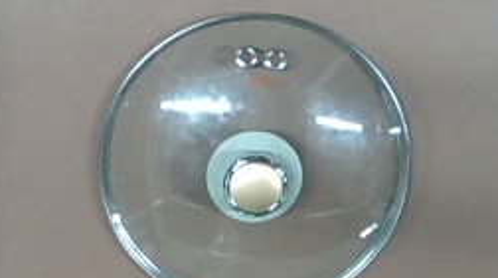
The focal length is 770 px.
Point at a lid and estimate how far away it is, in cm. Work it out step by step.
Location: (257, 135)
Edge pixels: (101, 162), (408, 162)
Apparent size = 408 - 101 = 307 px
True size ≈ 23.8 cm
Depth = focal length * true size / apparent size = 770 * 23.8 / 307 = 59.7 cm
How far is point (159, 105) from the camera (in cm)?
59.0
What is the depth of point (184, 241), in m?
0.62
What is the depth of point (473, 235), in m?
0.61
